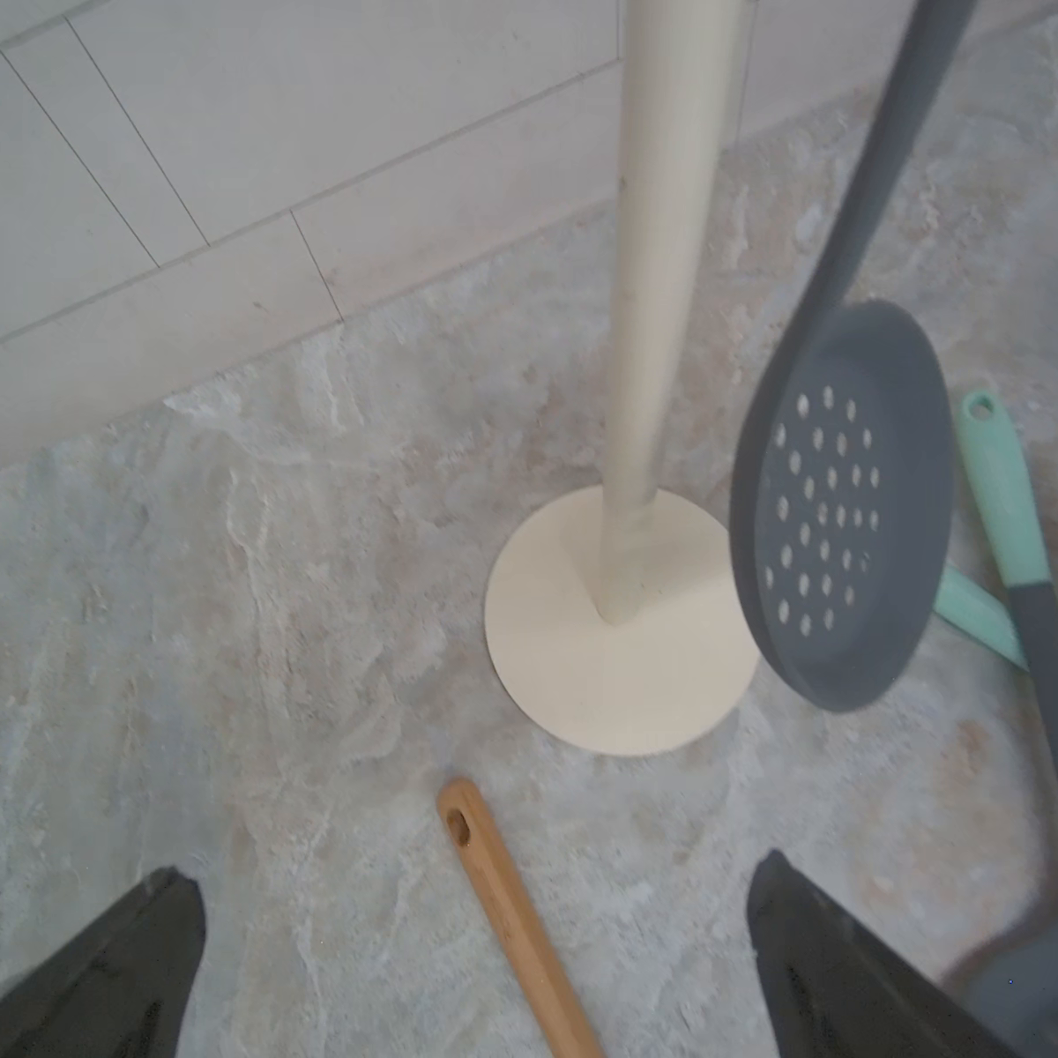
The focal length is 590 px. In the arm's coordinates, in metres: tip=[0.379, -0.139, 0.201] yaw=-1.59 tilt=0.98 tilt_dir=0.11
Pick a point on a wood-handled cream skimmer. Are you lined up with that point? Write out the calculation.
Wood-handled cream skimmer: at (504, 879)
Going straight down, the gripper lands at: (565, 892)
Error right in the picture ≈ -0.024 m
Error up in the picture ≈ 0.005 m
Picture right, in the arm's axes = (cos(yaw), sin(yaw)) = (cos(-1.59), sin(-1.59)) = (-0.019, -1.000)
Picture up, in the arm's axes = (-sin(yaw), cos(yaw)) = (1.000, -0.019)
Move = error right × picture right + error up × picture up = -0.024 × (-0.019, -1.000) + 0.005 × (1.000, -0.019) = (0.005, 0.024) m
Target = tip + move = (0.379, -0.139) + (0.005, 0.024) = (0.384, -0.115) m
Distance to move = √(0.005² + 0.024²) = 0.025 m
Lined up (within 0.02 m)? 0.025 ≥ 0.02, so no
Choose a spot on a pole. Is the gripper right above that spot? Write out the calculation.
Pole: at (654, 275)
Going straight down, the gripper lands at: (565, 892)
Error right in the picture ≈ 0.043 m
Error up in the picture ≈ 0.113 m
Picture right, in the arm's axes = (cos(yaw), sin(yaw)) = (cos(-1.59), sin(-1.59)) = (-0.019, -1.000)
Picture up, in the arm's axes = (-sin(yaw), cos(yaw)) = (1.000, -0.019)
Move = error right × picture right + error up × picture up = 0.043 × (-0.019, -1.000) + 0.113 × (1.000, -0.019) = (0.112, -0.045) m
Target = tip + move = (0.379, -0.139) + (0.112, -0.045) = (0.491, -0.184) m
Distance to move = √(0.112² + (-0.045)²) = 0.121 m
Lined up (within 0.02 m)? 0.121 ≥ 0.02, so no
